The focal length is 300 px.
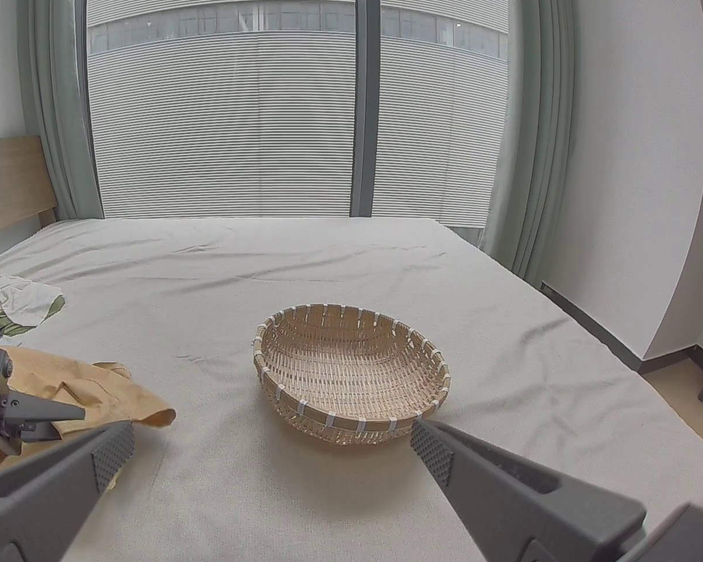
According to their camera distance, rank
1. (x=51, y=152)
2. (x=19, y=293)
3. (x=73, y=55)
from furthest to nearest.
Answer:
(x=51, y=152), (x=73, y=55), (x=19, y=293)

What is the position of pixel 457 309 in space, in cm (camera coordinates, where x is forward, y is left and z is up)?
(71.4, -25.0, -6.6)

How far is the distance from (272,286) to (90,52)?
5.157 feet

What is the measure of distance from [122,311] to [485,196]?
1.658 metres

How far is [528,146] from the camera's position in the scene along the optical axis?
1.353 m

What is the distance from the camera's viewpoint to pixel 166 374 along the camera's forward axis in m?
0.409

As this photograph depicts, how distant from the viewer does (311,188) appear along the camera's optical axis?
1.468 meters

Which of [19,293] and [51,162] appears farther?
[51,162]

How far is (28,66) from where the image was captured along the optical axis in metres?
0.681

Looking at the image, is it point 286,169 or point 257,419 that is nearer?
point 257,419

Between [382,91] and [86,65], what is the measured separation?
1480mm

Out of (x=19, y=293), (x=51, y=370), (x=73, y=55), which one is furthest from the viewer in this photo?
(x=73, y=55)

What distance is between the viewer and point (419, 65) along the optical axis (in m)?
1.223

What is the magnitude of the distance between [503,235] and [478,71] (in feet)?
2.648

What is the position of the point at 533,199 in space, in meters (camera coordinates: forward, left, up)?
(1.457, -0.946, 0.396)

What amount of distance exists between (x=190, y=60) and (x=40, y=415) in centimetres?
154.7

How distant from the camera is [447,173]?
1.462 m

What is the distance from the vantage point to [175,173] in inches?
49.51

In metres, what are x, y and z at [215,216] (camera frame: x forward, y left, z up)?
(1.395, 0.678, 0.331)

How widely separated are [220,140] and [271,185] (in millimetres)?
333

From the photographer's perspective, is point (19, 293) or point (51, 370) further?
point (19, 293)

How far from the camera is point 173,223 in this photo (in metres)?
1.159

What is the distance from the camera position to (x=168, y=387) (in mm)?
388
